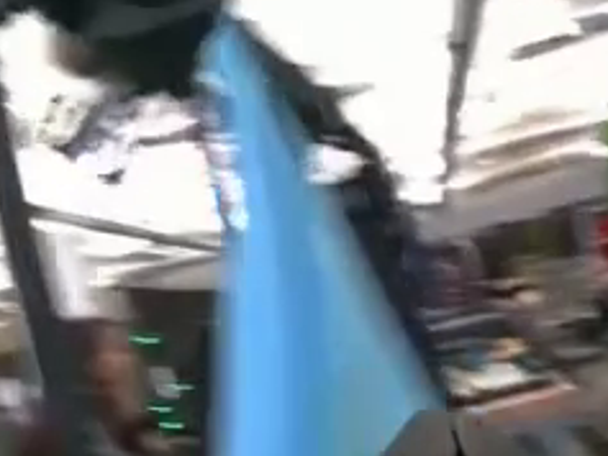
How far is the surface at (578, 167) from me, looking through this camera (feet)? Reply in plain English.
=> Around 16.1 ft.
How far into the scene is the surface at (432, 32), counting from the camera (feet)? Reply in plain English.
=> 15.1 ft from the camera.
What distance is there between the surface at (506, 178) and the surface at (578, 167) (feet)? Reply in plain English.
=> 1.5 ft or so.
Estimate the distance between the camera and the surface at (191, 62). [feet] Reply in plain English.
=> The camera is 1.5 ft from the surface at (191, 62).
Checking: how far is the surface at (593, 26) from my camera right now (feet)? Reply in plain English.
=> Close to 15.3 ft.
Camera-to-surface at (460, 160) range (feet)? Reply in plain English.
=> Depth: 16.0 ft.
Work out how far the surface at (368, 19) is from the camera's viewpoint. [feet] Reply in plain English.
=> The depth is 14.8 ft.
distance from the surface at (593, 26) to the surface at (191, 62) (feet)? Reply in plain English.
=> I'd say 15.2 ft.
